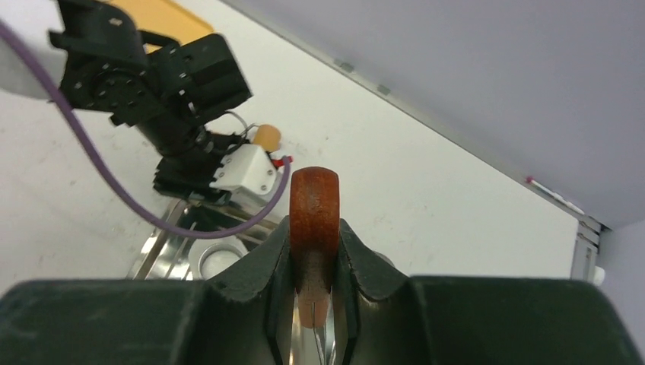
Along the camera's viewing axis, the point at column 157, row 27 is 62.3 centimeters out.
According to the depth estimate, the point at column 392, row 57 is 63.8 centimeters from the camera.
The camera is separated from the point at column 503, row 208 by 60.3 centimeters.
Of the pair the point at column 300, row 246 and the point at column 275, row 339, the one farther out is the point at column 300, row 246.
